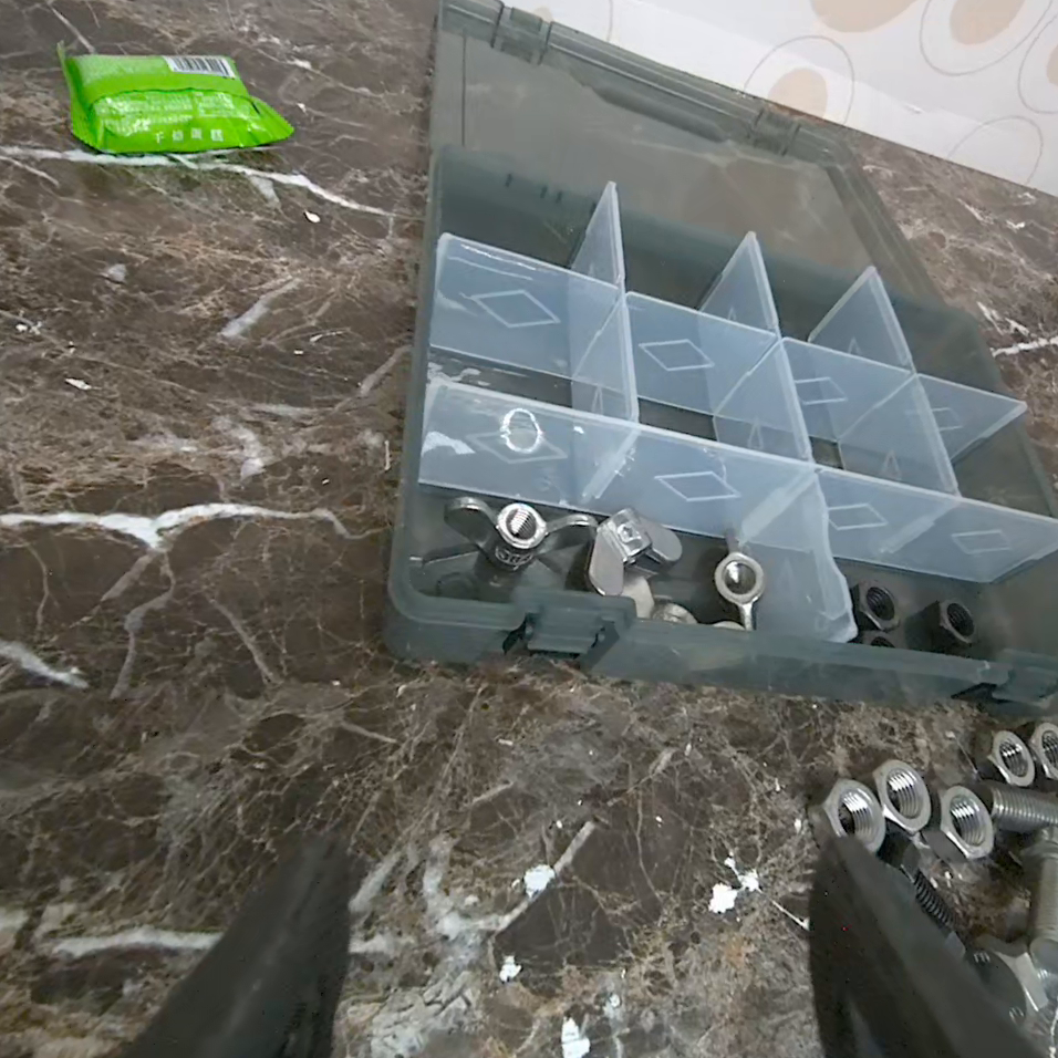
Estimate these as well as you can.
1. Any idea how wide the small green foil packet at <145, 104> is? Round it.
Approx. 4 cm.
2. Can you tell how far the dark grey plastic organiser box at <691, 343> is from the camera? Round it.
Approx. 32 cm.
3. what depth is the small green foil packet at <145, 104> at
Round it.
Approx. 30 cm.
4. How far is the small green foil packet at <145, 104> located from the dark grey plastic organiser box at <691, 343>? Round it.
Approx. 24 cm.
